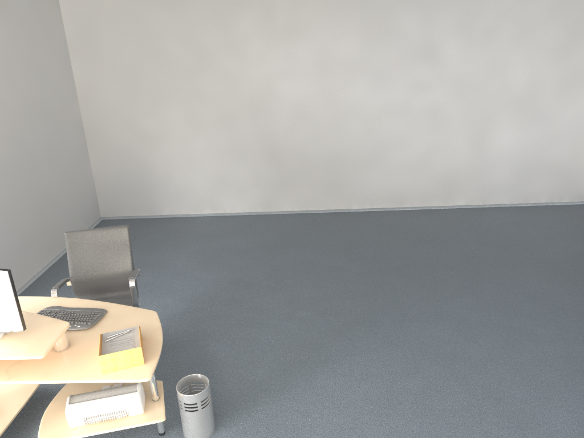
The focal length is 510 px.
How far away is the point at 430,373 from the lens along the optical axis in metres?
3.77

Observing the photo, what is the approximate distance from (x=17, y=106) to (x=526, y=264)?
18.6 ft

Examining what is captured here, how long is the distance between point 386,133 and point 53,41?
434 centimetres

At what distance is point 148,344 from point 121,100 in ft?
15.2

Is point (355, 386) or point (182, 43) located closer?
point (355, 386)

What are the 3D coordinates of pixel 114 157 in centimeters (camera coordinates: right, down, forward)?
(-247, -85, 703)

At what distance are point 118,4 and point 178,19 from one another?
76cm

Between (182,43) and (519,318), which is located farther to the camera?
(182,43)

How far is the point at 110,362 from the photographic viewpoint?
2762mm

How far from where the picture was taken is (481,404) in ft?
11.3

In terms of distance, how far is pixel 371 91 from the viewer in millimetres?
6568

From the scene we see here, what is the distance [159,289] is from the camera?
17.2ft

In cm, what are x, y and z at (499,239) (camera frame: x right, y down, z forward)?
(245, 25, 597)

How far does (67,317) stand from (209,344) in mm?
1289

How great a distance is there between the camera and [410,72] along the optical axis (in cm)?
647

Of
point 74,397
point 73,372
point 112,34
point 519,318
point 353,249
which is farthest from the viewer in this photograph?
point 112,34

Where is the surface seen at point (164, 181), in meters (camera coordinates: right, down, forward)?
(-1.79, -0.53, 7.12)

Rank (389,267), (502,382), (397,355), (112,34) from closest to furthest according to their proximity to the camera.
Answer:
(502,382) < (397,355) < (389,267) < (112,34)

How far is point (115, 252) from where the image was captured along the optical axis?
4.01 metres

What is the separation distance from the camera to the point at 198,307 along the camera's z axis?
484 centimetres

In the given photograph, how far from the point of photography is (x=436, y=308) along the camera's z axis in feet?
15.1

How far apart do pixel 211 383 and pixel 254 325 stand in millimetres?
819
